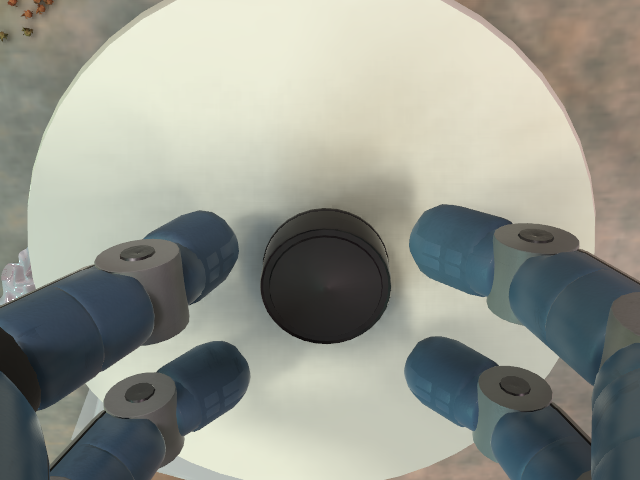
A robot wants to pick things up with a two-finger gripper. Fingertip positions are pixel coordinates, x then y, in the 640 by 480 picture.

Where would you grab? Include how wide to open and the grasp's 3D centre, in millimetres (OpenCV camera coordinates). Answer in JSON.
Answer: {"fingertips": [[230, 271], [426, 270]], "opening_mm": 59, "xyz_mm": [2, 9, 158]}

